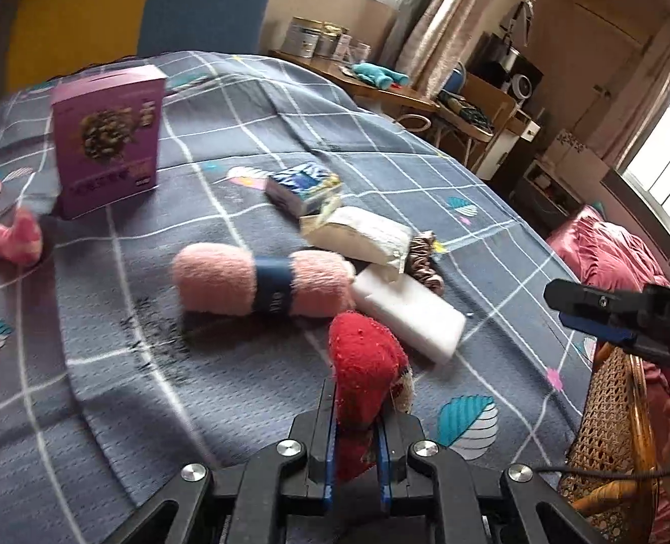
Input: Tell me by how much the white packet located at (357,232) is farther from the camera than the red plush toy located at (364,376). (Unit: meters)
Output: 0.174
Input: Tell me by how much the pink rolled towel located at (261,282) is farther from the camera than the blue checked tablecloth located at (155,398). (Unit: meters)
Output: 0.051
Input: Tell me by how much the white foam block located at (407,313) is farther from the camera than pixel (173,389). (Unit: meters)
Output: 0.084
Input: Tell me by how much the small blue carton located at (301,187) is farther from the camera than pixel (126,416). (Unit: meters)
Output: 0.177
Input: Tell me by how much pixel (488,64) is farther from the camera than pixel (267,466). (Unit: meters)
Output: 1.675
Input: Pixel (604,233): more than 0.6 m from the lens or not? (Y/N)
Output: Y
